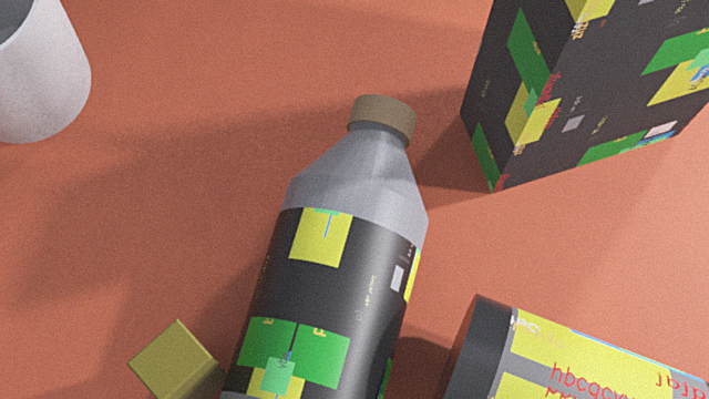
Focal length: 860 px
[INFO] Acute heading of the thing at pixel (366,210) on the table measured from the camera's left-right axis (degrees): 75 degrees
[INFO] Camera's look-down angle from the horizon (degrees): 71 degrees
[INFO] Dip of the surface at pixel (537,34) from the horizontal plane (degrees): 90 degrees
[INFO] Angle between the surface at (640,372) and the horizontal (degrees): 41 degrees
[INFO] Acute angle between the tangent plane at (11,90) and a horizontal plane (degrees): 89 degrees
